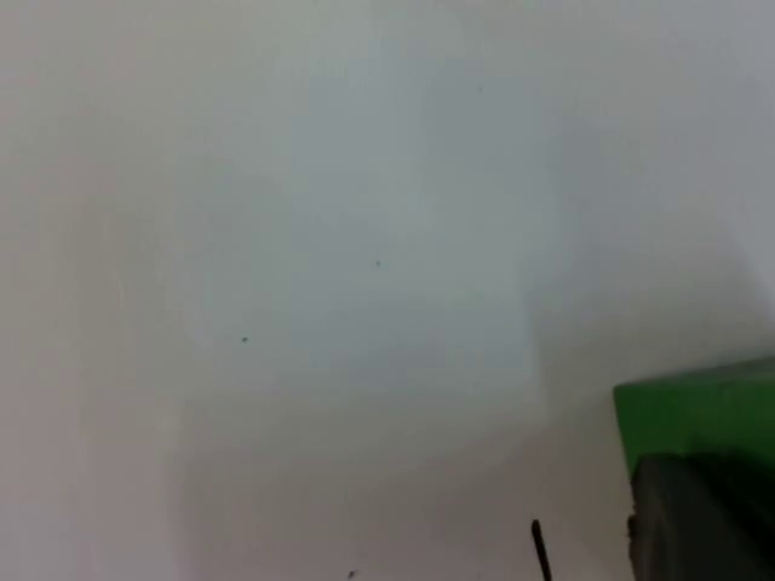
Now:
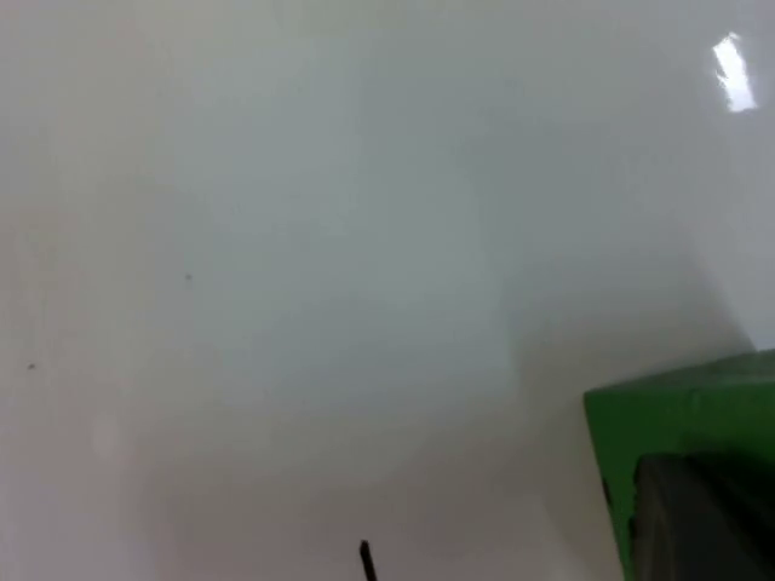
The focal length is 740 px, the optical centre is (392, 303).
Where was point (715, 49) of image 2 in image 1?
out of view
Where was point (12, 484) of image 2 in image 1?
[229, 451]
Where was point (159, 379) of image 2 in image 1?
[355, 360]
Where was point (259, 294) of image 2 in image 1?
[443, 285]
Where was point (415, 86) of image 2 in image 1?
[590, 88]
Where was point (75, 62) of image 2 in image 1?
[285, 62]
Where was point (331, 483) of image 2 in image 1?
[507, 468]
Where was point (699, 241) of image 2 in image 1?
out of view
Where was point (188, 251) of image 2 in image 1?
[381, 242]
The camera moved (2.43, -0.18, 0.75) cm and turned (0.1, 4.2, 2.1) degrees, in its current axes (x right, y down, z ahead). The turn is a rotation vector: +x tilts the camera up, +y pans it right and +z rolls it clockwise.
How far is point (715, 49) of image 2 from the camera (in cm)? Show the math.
In image 1: out of view, so can't triangulate
Estimated depth ≈ 18.7 cm
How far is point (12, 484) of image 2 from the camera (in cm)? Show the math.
In image 1: (229, 451)
Lens distortion: small
Corrected for the turn = (229, 451) rotated by (-0.1, -4.2, -2.1) degrees = (177, 462)
Disparity in x = 177 − 12 = 165 px
Pixels from centre = 177 − 392 = -215 px
Depth = (focal length × move right − pixels from centre × move ahead) ÷ disparity = (740 × 2.43 − (-215) × 0.75) ÷ 165 = (1798.2 − (-161.25)) ÷ 165 = 1959.45 ÷ 165 = 11.9 cm
